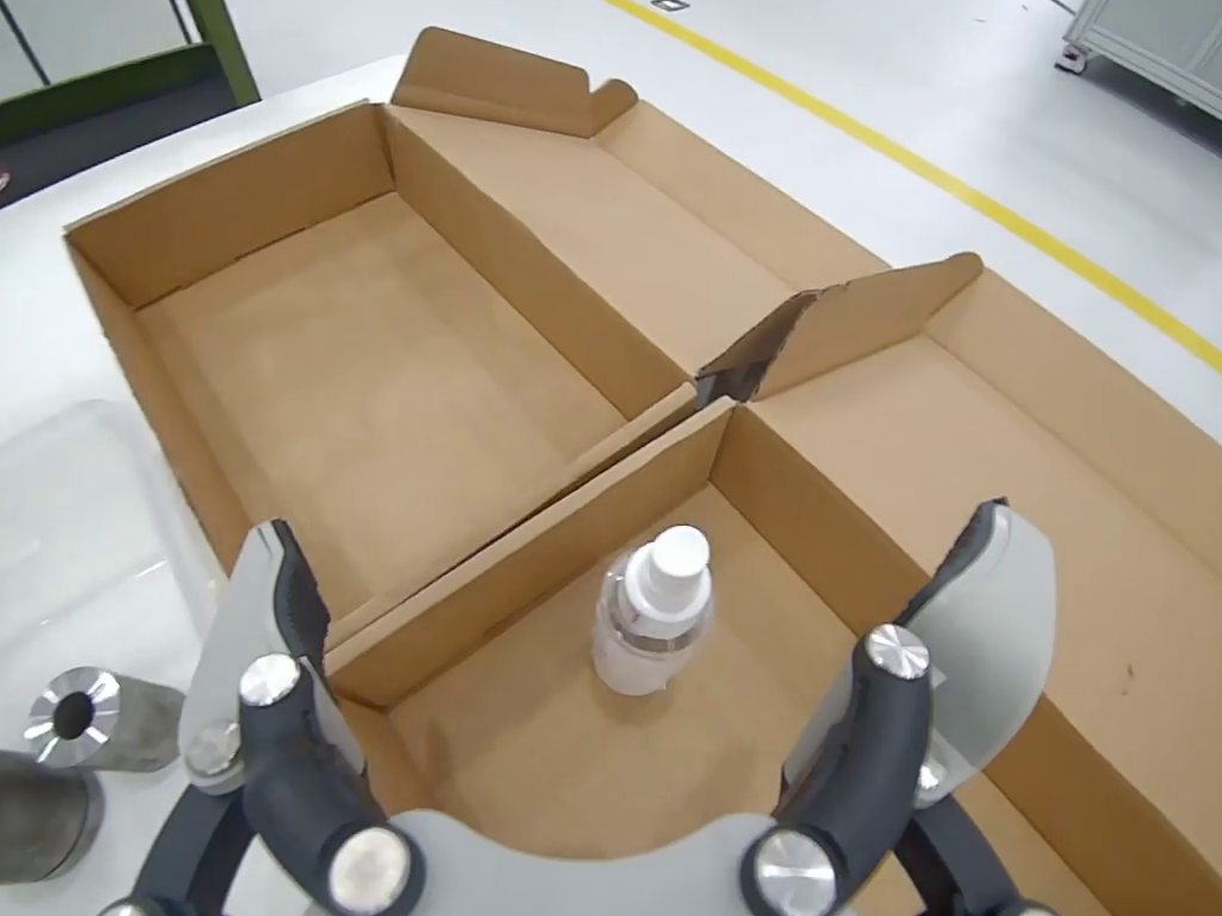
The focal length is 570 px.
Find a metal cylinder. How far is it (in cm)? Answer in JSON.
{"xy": [91, 717], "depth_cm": 21.5}
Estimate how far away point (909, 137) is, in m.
1.623
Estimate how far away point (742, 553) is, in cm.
29.5
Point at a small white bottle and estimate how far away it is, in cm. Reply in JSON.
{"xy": [656, 591], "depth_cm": 15.9}
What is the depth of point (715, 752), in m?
0.250
